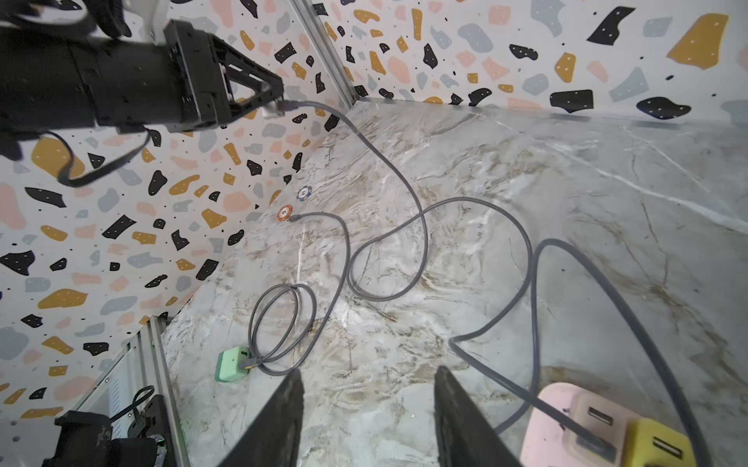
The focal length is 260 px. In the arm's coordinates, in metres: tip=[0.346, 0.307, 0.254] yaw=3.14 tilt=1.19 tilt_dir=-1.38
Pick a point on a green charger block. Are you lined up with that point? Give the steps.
Green charger block: at (230, 370)
Spot straight below the gripper: (469, 433)
Offset right in the picture: about -0.332 m
Offset up in the picture: about 0.077 m
Picture right, in the arm's axes = (cos(yaw), sin(yaw)) = (cos(3.14), sin(3.14)) = (-1.000, 0.002)
Picture up, in the arm's axes = (-sin(yaw), cos(yaw)) = (-0.002, -1.000)
Move = offset right * picture right + offset up * picture up = -0.332 * (-1.000, 0.002) + 0.077 * (-0.002, -1.000) = (0.332, -0.078) m
Target = tip + move = (0.346, 0.307) + (0.332, -0.078) = (0.678, 0.229) m
Distance to move = sqrt(0.332^2 + (-0.078)^2) = 0.341 m
Lined up (within 0.02 m)? 0.341 >= 0.02, so no
